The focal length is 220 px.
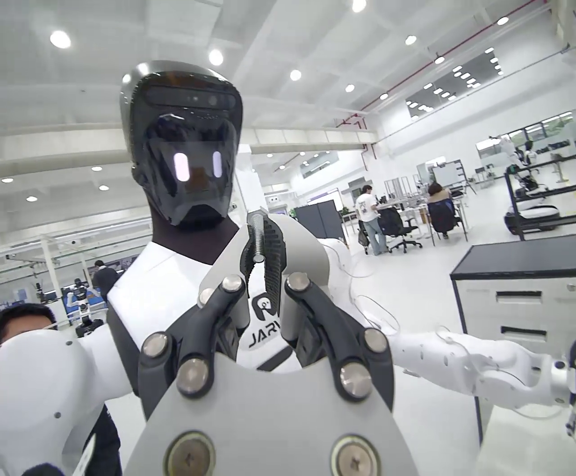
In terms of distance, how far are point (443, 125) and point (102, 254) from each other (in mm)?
9721

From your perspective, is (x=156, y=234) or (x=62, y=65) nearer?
(x=156, y=234)

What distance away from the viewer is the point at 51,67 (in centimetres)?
278.2

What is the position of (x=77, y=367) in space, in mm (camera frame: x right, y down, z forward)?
(-223, 154, 230)

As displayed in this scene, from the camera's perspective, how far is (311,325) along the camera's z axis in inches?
3.07

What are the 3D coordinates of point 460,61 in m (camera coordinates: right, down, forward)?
(4.866, -4.410, 5.045)

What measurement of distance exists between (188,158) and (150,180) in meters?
0.060

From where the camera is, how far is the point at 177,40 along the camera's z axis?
3.133 meters

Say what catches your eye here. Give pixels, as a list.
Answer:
- thin threaded bolt (258,240)

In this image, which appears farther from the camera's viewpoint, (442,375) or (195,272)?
(442,375)

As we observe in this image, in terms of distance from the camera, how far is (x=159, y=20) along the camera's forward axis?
2788 mm

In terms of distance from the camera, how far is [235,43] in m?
3.507

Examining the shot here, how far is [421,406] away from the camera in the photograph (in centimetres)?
105.4

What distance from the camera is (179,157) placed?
293mm

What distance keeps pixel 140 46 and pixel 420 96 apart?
286.40 inches

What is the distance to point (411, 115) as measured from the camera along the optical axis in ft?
21.181

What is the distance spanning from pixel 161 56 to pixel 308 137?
4.126m

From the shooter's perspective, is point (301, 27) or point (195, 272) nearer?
point (195, 272)
